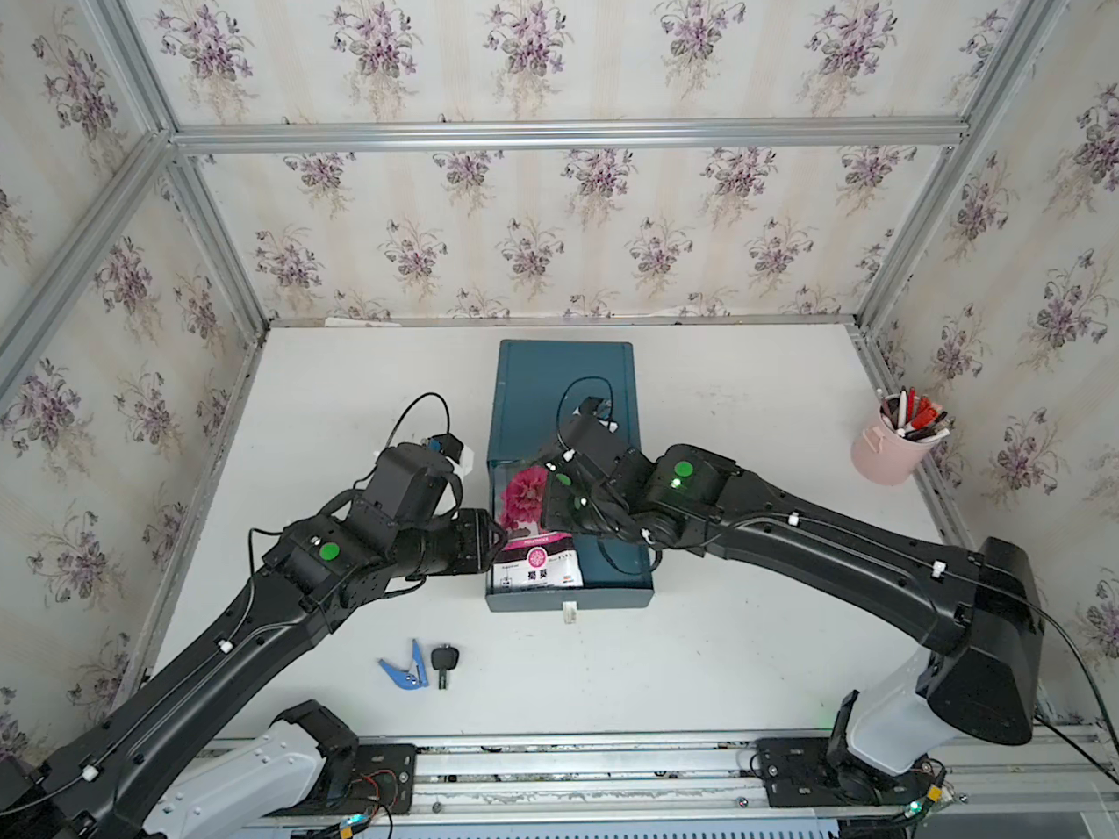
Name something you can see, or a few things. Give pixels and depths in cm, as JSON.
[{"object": "pens in cup", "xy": [914, 419], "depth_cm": 96.9}, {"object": "blue plastic clip", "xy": [415, 677], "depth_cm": 80.1}]
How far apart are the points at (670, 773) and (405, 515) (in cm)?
48.1
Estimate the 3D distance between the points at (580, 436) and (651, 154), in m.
0.634
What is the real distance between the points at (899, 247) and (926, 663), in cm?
84.1
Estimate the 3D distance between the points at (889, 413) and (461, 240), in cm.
75.0
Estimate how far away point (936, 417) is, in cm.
93.1
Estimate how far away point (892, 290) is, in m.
1.194
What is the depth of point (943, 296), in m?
1.061
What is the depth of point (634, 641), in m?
0.849
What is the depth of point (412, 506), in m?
0.570
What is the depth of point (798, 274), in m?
1.195
